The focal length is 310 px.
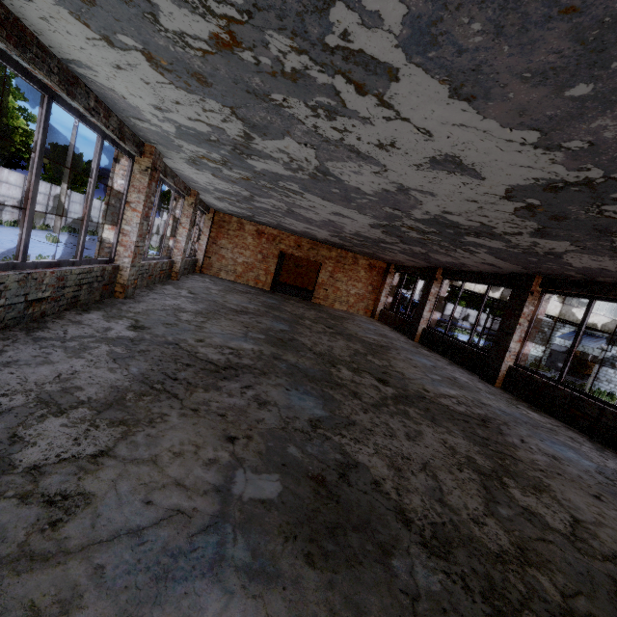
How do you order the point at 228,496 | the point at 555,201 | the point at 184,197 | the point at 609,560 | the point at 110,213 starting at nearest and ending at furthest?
1. the point at 228,496
2. the point at 609,560
3. the point at 555,201
4. the point at 110,213
5. the point at 184,197

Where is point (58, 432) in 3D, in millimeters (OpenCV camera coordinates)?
(-1905, 944, 2350)

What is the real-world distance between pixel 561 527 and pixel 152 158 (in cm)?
826

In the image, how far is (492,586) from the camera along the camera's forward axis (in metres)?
2.09

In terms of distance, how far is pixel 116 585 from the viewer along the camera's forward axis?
1487mm

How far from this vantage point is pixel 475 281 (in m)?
10.7

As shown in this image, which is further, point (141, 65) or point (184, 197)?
point (184, 197)

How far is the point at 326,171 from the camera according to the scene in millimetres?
4707

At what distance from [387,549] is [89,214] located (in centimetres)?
603

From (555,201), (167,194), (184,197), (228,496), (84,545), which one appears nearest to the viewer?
(84,545)

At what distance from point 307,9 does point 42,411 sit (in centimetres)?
349

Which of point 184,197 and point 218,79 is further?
point 184,197

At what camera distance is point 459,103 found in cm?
232

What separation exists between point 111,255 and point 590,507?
8458 mm

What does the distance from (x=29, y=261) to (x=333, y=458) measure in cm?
450

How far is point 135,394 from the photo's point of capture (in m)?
3.15

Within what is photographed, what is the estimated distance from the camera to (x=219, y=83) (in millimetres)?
3025

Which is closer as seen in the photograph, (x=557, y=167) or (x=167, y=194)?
(x=557, y=167)

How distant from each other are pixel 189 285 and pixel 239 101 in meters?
8.31

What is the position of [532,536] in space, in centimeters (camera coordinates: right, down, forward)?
(198, 201, 272)

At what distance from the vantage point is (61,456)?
7.02ft

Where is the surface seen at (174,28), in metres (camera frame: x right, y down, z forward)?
(-1.04, -2.17, 2.39)

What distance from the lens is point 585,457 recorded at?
507 cm
